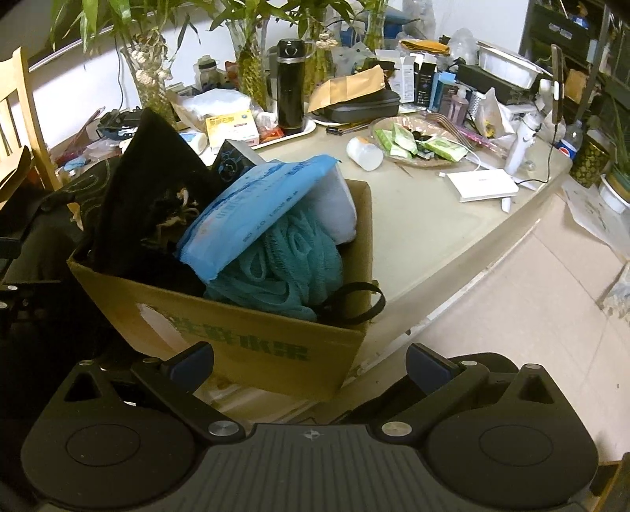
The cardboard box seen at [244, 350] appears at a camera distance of 21.7 centimetres.
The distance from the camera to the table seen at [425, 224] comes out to 48.4 centimetres.
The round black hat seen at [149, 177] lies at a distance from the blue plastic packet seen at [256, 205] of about 7.7 centimetres.
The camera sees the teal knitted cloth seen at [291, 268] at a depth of 19.0 centimetres.
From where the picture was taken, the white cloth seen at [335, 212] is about 24.2 centimetres away.
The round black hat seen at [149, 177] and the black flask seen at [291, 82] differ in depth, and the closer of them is the round black hat.
